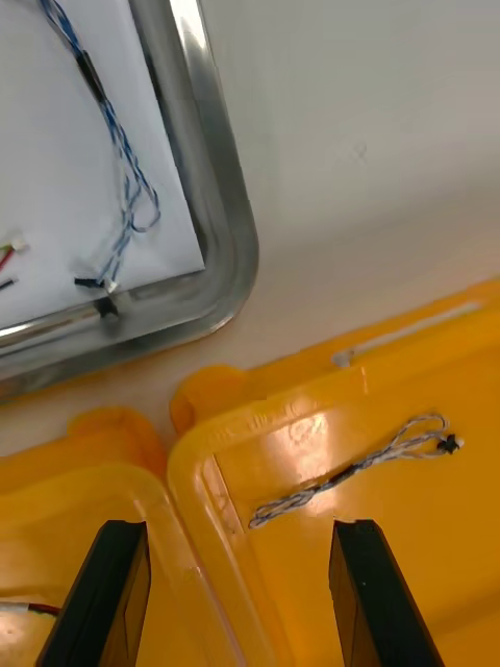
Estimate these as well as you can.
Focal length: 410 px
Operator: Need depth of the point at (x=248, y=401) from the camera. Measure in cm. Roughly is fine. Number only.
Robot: 17
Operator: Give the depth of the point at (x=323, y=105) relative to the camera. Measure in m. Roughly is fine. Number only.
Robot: 0.20
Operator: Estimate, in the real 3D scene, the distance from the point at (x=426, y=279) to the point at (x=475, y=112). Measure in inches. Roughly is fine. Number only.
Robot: 4
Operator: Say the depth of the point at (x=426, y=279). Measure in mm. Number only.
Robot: 245
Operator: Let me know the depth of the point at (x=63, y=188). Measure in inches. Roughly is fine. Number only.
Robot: 7
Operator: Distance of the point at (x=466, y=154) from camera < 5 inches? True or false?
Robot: False.
